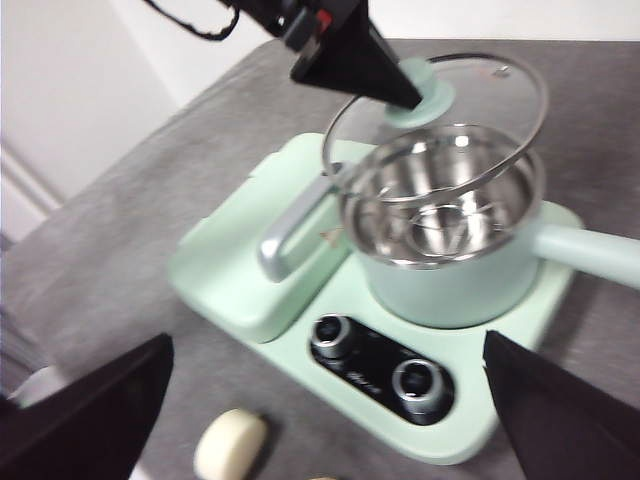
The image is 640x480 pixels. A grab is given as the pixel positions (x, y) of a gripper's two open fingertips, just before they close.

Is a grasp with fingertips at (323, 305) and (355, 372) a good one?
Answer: Yes

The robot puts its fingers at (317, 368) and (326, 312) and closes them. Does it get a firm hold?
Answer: Yes

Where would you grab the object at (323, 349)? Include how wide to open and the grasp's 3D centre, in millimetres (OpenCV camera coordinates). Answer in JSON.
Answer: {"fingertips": [[319, 305], [349, 378]], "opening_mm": 79, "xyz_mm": [4, 86, 386]}

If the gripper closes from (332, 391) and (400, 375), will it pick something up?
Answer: No

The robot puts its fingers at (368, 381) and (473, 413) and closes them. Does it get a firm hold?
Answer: Yes

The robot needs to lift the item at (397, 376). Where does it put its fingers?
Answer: [[380, 370], [466, 409]]

